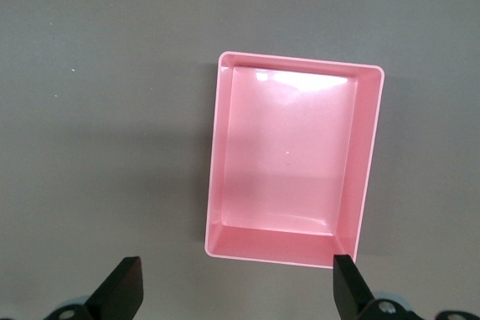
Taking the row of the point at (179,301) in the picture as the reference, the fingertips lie above it.
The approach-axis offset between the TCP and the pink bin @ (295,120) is 423 millimetres.
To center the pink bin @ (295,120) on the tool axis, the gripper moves 79 millimetres right and 52 millimetres up.
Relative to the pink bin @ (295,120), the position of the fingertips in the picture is lower.
